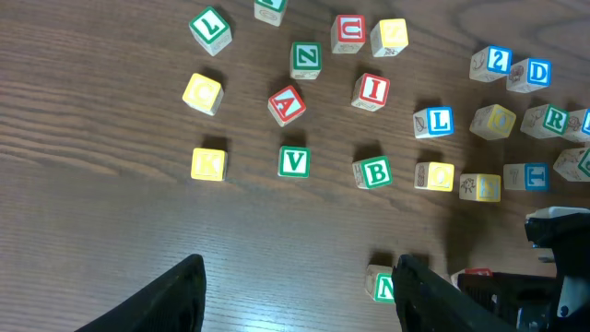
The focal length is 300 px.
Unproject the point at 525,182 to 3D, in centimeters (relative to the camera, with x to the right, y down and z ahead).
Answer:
(26.0, 1.8, 33.8)

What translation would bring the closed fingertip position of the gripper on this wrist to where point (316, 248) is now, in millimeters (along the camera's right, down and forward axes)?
(23, 59, 241)

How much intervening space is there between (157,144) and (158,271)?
135 mm

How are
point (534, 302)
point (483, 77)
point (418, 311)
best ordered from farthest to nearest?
point (483, 77) → point (534, 302) → point (418, 311)

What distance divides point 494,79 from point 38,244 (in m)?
0.537

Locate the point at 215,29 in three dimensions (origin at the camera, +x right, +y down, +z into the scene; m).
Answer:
(-0.082, -0.137, 0.300)

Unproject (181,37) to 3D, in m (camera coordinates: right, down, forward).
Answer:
(-0.127, -0.141, 0.325)

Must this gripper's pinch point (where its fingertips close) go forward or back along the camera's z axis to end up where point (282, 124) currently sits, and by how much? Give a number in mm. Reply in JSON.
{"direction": "forward", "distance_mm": 221}

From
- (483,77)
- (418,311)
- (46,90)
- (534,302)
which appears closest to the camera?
(418,311)

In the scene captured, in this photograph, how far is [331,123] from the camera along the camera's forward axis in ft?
1.126

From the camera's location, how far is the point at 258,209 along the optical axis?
330 mm

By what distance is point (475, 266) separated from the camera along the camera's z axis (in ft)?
1.180

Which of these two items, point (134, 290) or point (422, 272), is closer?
point (422, 272)

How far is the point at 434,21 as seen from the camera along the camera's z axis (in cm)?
36.4

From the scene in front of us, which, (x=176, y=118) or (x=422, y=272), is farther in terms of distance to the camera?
(x=176, y=118)

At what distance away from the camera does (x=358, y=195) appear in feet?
1.130

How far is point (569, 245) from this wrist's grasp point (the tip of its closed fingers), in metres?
0.237

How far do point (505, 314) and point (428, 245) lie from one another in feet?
0.419

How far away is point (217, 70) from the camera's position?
329mm

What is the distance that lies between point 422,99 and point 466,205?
139 mm

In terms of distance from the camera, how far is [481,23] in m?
0.372

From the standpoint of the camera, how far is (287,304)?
1.085ft

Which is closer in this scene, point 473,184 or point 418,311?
point 418,311

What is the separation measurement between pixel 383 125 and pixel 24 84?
385 millimetres

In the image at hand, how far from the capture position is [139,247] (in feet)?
1.027

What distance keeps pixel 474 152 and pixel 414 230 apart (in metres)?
0.122

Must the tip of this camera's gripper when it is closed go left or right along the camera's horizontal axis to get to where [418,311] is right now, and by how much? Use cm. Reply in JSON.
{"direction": "right", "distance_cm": 3.3}
